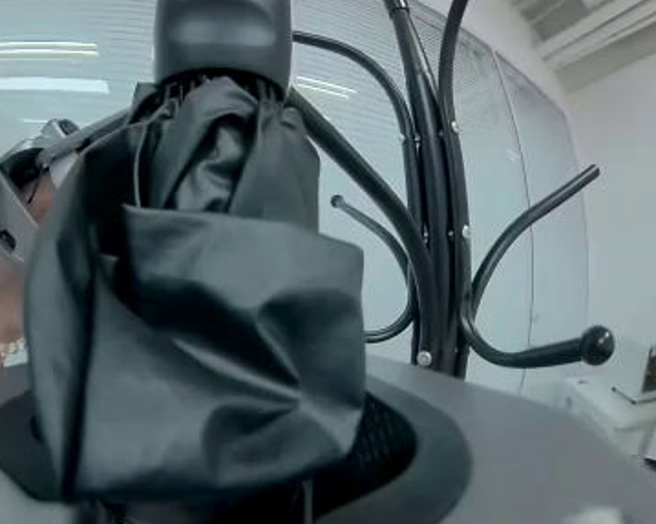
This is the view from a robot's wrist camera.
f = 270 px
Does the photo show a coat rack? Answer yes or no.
yes
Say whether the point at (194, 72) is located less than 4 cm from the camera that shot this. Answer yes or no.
no
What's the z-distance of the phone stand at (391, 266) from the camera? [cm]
can't see any phone stand
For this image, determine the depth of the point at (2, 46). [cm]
20.8
